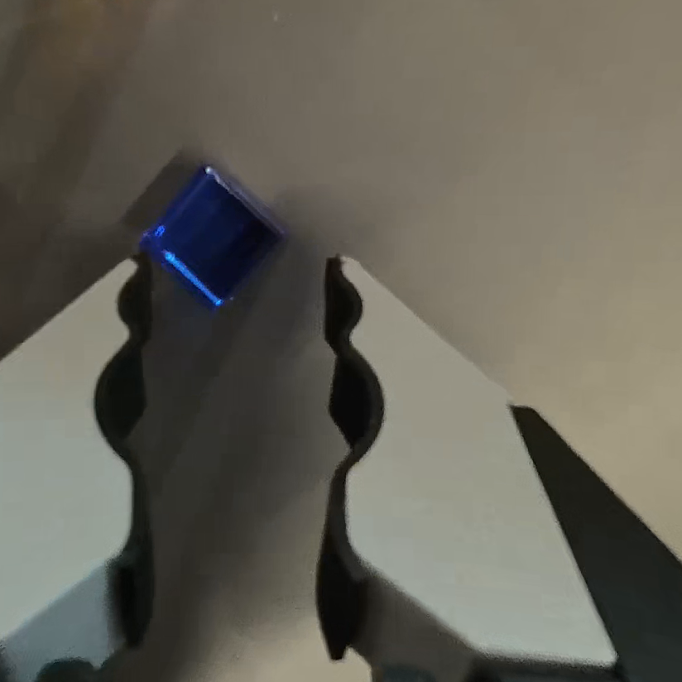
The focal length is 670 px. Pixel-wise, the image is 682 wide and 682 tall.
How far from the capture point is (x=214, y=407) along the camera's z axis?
0.588ft

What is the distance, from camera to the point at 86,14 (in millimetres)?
160

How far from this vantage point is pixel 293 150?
166 millimetres

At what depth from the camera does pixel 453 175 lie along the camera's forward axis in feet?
0.546

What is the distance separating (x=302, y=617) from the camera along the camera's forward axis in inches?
7.48

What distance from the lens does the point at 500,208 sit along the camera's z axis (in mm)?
168
